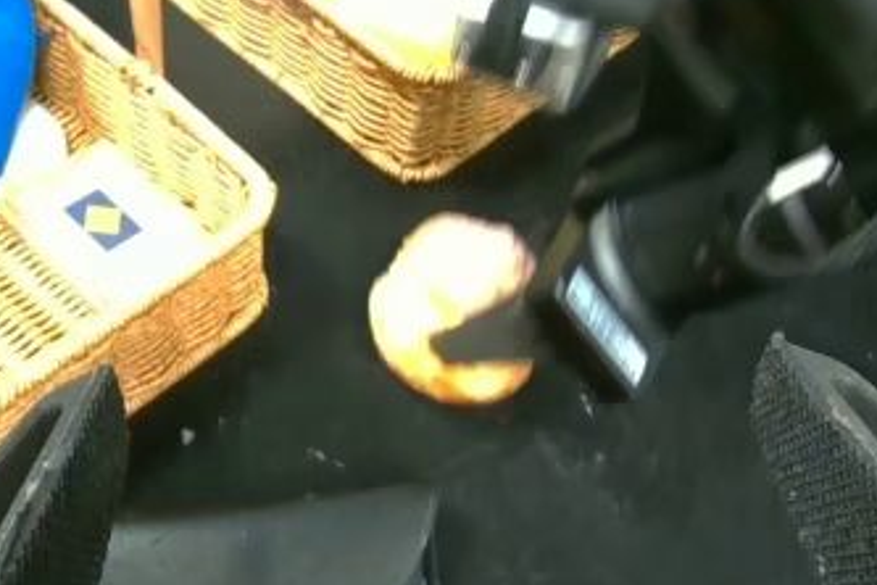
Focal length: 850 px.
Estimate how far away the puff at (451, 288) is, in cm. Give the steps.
True span ≈ 7.7 cm
Endpoints: (448, 401), (453, 214)
Span in pixels = √((453 - 448)² + (401 - 214)²) = 187 px
Depth = focal length · true span / span in pixels = 850 · 7.7 / 187 = 35.0 cm
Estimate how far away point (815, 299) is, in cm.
43.9
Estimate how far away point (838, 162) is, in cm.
22.2
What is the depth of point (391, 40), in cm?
42.7
